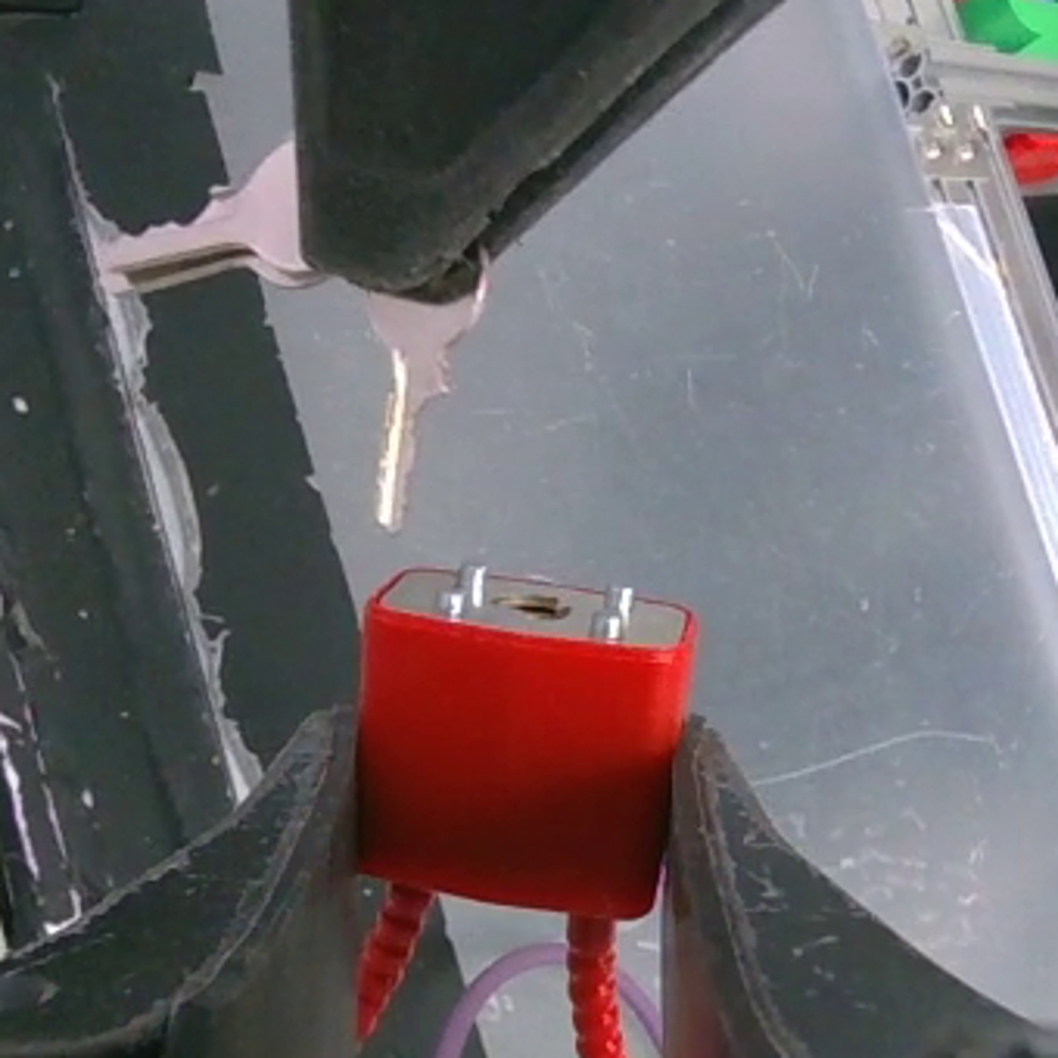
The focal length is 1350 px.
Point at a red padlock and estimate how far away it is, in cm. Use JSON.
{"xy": [524, 695], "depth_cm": 13.1}
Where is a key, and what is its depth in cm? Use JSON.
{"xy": [241, 231], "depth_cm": 13.8}
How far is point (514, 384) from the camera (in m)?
0.51
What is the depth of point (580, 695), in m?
0.13
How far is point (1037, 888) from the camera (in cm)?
60.6
